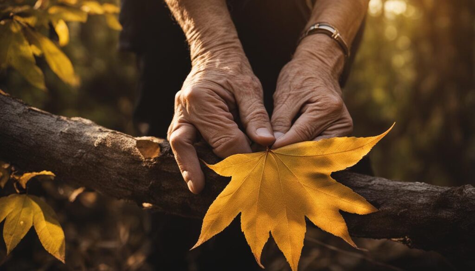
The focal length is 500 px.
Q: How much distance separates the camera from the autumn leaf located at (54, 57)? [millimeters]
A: 707 mm
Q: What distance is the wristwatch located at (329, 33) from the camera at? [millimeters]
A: 645 mm
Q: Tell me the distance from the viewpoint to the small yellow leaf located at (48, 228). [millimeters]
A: 562 mm
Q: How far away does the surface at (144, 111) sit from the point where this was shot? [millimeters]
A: 783 mm
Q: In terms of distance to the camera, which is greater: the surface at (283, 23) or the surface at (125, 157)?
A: The surface at (283, 23)
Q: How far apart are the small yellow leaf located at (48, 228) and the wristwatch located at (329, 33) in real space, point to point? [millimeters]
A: 417 mm
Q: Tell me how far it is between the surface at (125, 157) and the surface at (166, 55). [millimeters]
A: 241 mm
